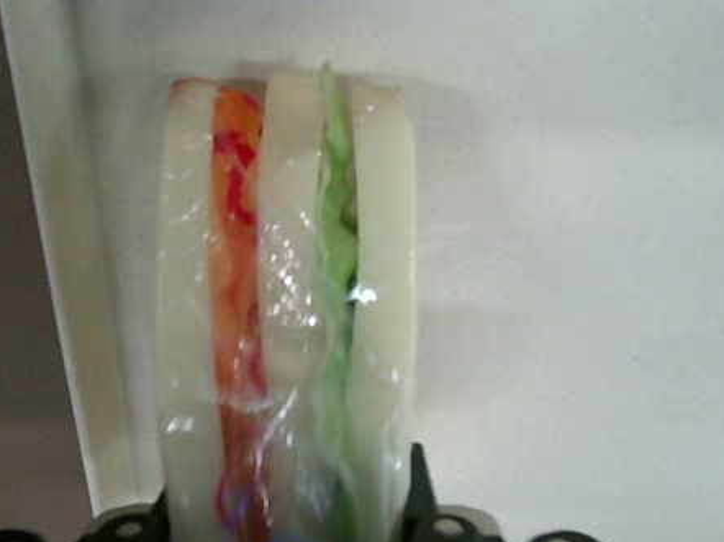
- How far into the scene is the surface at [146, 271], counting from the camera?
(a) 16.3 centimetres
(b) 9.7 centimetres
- a
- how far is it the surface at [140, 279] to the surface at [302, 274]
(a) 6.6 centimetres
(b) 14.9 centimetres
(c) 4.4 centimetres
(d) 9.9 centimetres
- a
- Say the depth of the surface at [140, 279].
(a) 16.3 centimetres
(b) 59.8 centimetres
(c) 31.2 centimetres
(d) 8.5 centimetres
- a
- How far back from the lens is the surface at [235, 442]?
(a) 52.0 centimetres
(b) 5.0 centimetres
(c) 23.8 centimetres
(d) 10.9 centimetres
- d
